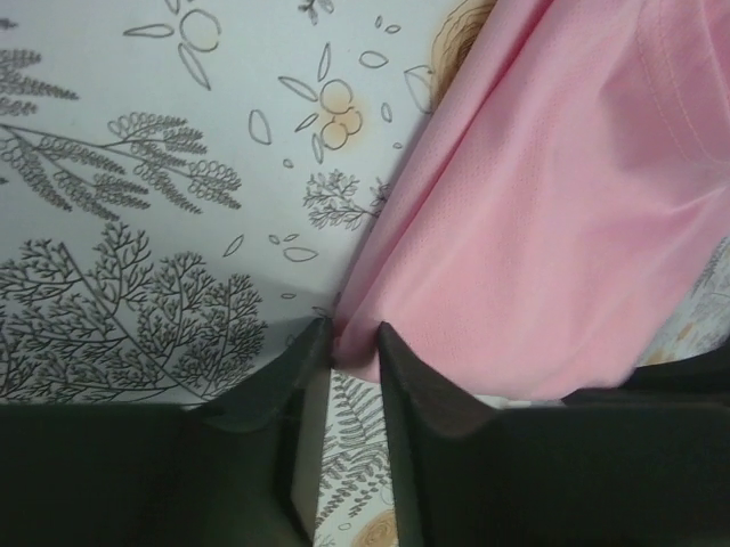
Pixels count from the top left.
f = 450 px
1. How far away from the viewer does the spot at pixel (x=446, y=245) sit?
14.7 cm
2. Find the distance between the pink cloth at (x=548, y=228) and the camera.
18.1 cm
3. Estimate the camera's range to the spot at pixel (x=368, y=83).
12.1 cm
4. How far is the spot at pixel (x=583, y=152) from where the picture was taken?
17.6 cm
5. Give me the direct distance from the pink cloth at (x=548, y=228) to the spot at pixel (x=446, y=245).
6.0 cm
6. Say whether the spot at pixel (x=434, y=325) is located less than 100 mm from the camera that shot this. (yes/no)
no
